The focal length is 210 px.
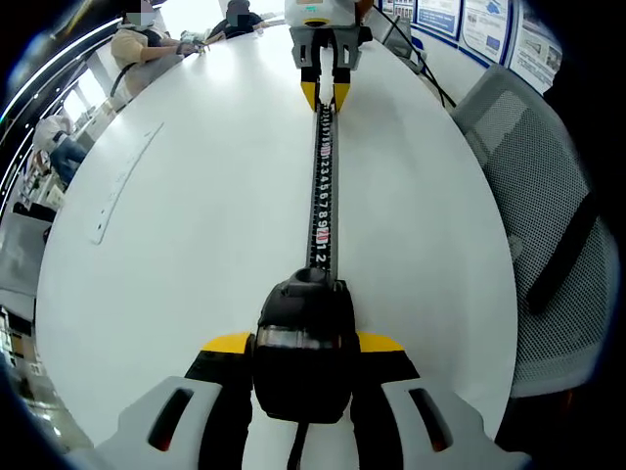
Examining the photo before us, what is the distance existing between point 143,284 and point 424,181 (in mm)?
342

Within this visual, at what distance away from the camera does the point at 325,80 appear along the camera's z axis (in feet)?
1.035

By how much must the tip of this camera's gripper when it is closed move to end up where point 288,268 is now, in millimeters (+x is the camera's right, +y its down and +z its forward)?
(-21, -32, 60)

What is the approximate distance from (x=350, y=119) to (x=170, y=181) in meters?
0.268

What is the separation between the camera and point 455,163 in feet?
0.683

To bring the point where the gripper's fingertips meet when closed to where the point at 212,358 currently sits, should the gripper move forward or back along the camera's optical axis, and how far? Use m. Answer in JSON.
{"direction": "back", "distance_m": 0.043}

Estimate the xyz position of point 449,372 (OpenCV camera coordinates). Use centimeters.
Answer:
(12.6, 12.0, 12.2)

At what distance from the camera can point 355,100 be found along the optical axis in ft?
0.902

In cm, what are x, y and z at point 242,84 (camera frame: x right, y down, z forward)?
(-14.6, -34.0, 35.0)

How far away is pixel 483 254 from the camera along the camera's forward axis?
0.160m

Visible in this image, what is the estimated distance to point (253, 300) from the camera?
167mm

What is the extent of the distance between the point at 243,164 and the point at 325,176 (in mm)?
103

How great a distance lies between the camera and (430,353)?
0.437 ft

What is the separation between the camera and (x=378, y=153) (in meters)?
0.221

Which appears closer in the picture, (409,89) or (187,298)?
(187,298)

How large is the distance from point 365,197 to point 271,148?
131 millimetres

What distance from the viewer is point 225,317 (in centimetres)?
16.1

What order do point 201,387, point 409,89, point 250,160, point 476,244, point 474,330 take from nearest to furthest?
point 201,387
point 474,330
point 476,244
point 250,160
point 409,89

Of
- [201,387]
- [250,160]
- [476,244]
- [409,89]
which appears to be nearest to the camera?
[201,387]

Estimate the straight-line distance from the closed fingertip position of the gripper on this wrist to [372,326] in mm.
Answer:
60

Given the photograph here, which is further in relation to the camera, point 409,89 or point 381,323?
point 409,89

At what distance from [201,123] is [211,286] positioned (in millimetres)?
296

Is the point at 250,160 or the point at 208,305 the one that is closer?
the point at 208,305

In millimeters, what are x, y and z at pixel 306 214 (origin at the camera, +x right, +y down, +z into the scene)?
(-1, -22, 195)

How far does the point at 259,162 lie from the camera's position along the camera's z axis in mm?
230

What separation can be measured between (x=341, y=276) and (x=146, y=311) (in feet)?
0.697

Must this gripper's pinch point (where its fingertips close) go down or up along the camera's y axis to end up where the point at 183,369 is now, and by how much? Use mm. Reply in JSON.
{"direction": "down", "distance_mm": 66}
